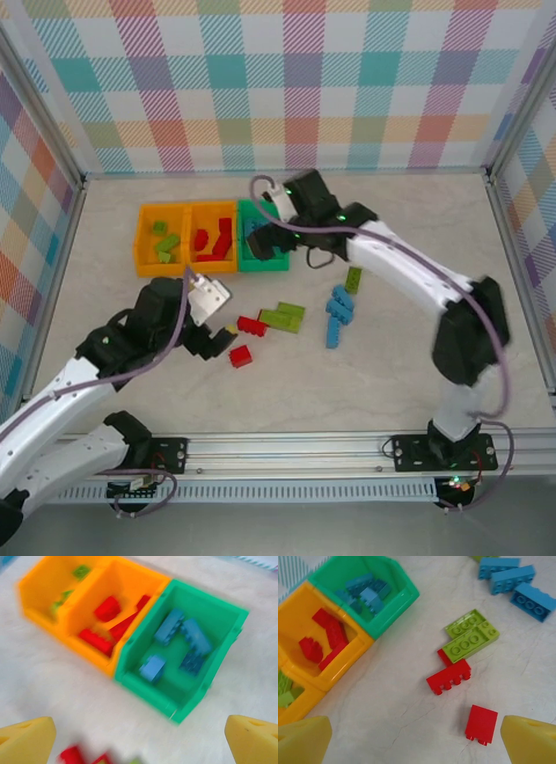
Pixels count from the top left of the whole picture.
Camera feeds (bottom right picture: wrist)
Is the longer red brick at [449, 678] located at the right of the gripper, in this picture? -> Yes
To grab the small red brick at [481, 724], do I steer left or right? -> Right
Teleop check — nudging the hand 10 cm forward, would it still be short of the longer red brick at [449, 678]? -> Yes
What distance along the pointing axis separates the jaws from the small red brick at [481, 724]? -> About 3 in
